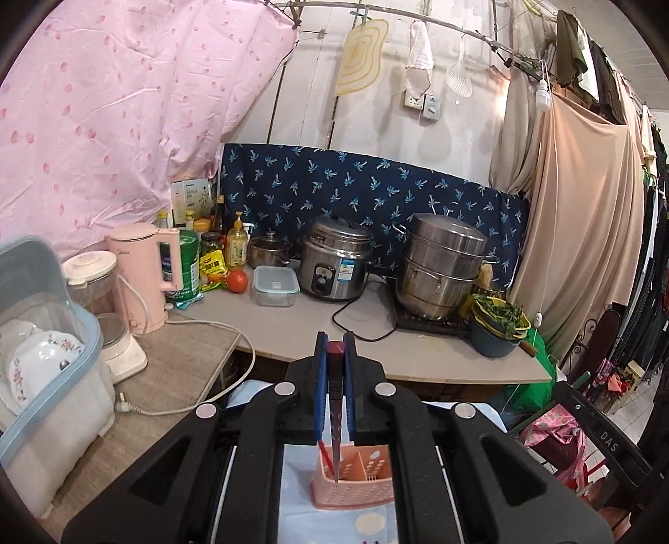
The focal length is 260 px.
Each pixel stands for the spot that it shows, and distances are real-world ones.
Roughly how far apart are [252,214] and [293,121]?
47.6 cm

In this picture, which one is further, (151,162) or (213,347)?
(151,162)

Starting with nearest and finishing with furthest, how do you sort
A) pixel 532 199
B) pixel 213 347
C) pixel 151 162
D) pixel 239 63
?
pixel 213 347
pixel 151 162
pixel 239 63
pixel 532 199

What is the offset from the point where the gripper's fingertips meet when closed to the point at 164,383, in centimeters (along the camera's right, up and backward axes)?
(-34.0, -18.8, -26.4)

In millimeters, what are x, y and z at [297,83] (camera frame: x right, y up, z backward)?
(-176, 877, -963)

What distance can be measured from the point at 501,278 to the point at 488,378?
55.6 centimetres

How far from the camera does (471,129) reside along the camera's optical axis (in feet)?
3.271

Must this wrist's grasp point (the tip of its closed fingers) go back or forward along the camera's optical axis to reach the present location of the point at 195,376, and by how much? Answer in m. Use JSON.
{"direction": "forward", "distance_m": 0.309}

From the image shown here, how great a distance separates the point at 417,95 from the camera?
0.775 metres

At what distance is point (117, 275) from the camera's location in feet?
1.291

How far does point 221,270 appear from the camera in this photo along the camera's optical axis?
0.859m

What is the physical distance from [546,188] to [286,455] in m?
1.339

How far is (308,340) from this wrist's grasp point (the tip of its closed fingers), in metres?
0.585

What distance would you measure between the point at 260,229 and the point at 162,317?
2.272ft

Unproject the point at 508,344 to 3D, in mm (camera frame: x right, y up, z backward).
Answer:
(573, -242, -686)

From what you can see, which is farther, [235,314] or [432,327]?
[432,327]

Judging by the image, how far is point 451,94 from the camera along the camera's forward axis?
937mm

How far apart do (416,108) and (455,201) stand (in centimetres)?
46.7

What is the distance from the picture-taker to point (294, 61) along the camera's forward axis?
0.914m

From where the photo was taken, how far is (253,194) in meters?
1.087

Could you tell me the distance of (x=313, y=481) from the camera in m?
0.322

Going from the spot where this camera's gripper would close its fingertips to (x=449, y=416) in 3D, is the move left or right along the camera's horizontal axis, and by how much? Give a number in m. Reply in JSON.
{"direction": "right", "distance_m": 0.033}

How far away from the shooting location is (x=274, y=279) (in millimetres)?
840

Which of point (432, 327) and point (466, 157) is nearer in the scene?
point (432, 327)

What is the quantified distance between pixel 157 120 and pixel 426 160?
110.4 cm

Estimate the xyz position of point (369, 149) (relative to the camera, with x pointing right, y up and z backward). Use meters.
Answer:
(0.156, 0.553, -1.070)

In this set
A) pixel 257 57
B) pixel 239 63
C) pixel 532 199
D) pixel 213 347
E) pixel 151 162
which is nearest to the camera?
pixel 213 347
